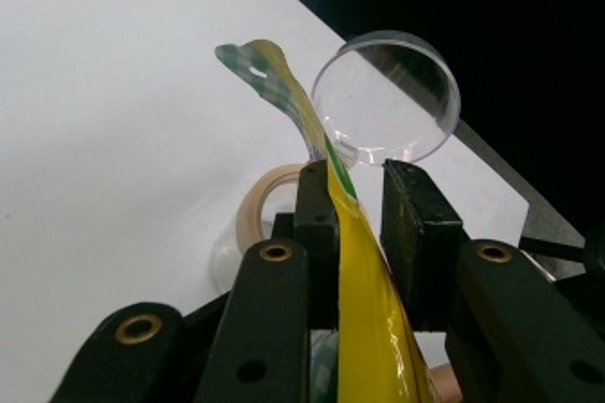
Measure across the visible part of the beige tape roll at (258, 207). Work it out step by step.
Real size: about 5.3 cm
Opposite edges: (238, 246), (283, 166)
Size in pixels = sqrt((283 - 238)^2 + (246 - 166)^2) = 92 px
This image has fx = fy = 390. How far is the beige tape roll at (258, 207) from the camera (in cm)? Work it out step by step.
Distance from the camera = focal length * real size / size in pixels = 390 * 5.3 / 92 = 22.5 cm
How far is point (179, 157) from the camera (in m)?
0.306
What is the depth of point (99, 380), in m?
0.050
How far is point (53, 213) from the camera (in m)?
0.252
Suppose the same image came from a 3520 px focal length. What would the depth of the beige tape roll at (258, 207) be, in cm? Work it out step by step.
Distance from the camera = focal length * real size / size in pixels = 3520 * 5.3 / 92 = 202.8 cm
